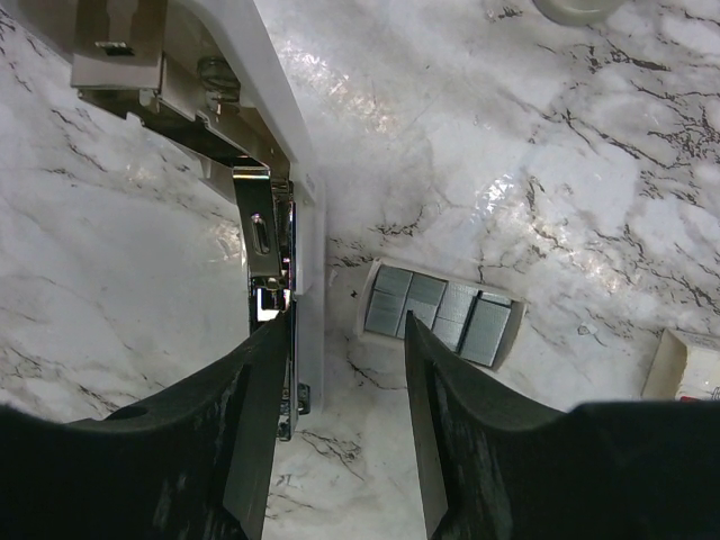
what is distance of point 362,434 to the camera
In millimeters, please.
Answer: 188 millimeters
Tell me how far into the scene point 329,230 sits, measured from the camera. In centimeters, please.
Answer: 17.1 centimeters
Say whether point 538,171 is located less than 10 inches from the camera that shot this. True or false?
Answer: true
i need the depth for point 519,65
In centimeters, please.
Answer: 15.5 centimeters
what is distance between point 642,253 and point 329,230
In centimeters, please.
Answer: 11.9 centimeters
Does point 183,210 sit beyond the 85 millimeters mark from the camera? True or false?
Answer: true
